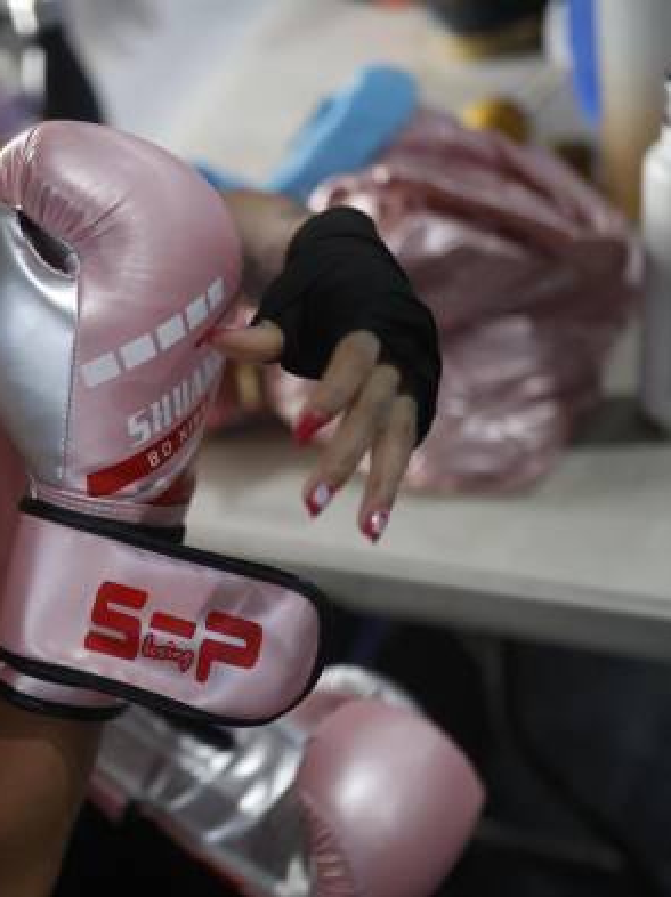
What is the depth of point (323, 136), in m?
1.229
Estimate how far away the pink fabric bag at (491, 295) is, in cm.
112.5
